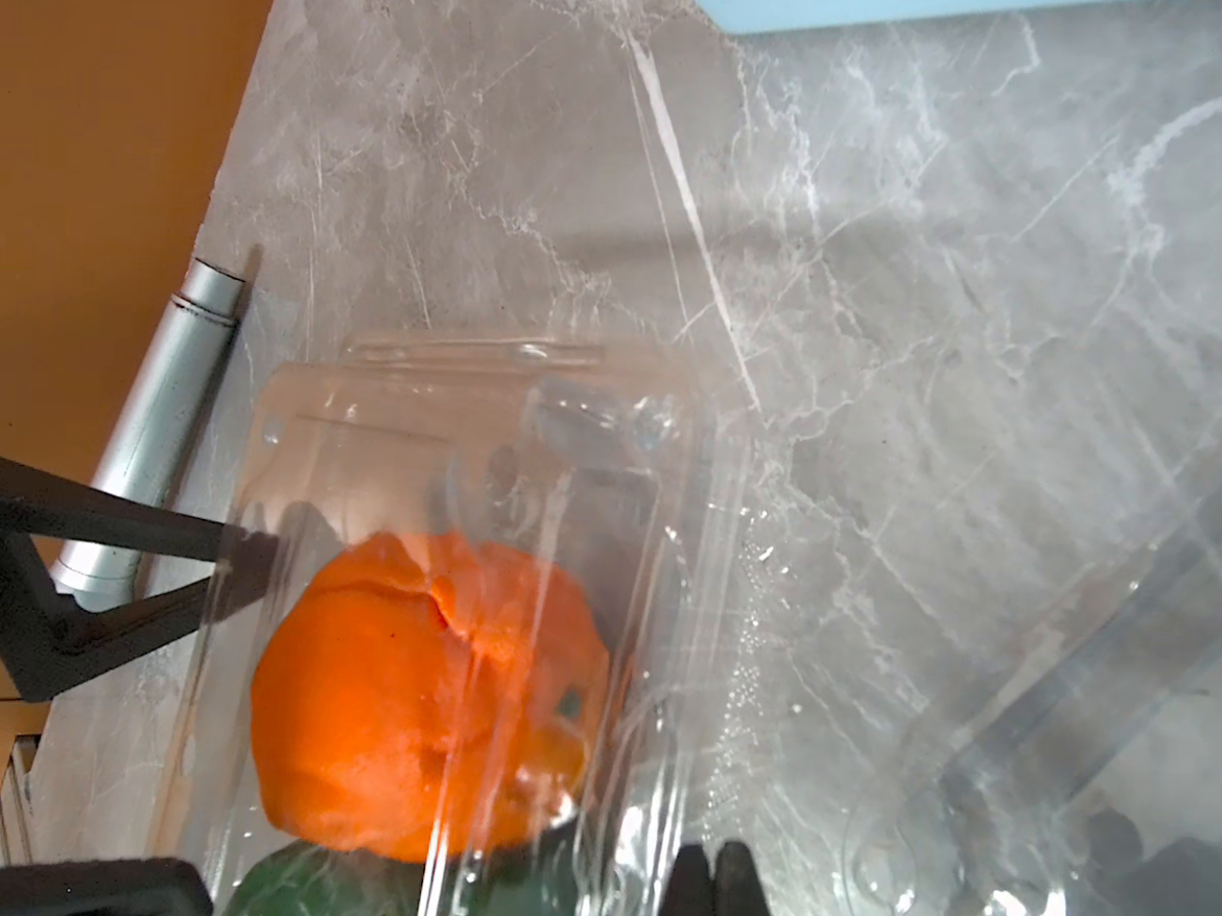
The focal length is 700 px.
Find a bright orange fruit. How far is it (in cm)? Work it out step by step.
Pixel: (431, 676)
Opposite edges: (257, 668), (600, 724)
Size in the image = sqrt((600 - 257)**2 + (724 - 668)**2) = 348 px
True size ~ 8.0 cm
Depth = focal length * true size / size in the image = 700 * 8.0 / 348 = 16.1 cm
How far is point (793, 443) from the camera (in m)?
0.160
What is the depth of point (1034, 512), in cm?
12.6
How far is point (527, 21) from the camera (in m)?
0.266
